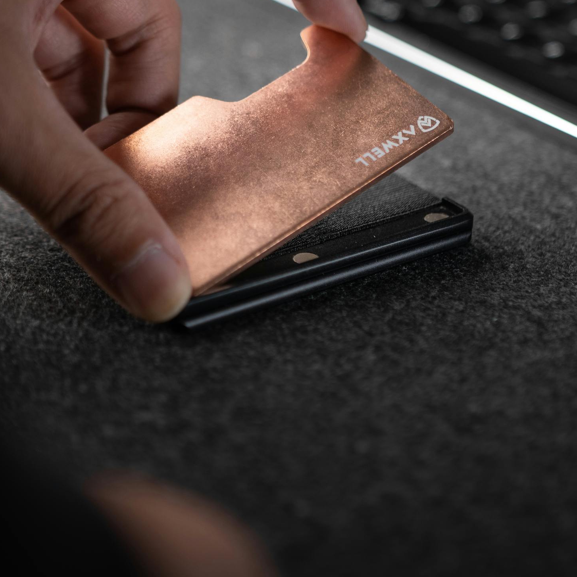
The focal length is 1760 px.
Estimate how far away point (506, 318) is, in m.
0.46
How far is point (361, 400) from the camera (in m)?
0.42
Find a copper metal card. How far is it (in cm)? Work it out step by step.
Position in the image: (277, 154)
Edges: (158, 209), (412, 90)
Apparent size = √((412 - 158)² + (209 - 90)²) = 280 px
Real size ≈ 7.6 cm
Distance from the camera = focal length · real size / apparent size = 1760 · 7.6 / 280 = 47.8 cm
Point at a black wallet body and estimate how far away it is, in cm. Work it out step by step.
Position in the image: (340, 249)
Edges: (175, 320), (458, 204)
Apparent size = √((458 - 175)² + (320 - 204)²) = 306 px
Real size ≈ 8.2 cm
Distance from the camera = focal length · real size / apparent size = 1760 · 8.2 / 306 = 47.2 cm
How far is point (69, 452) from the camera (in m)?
0.41
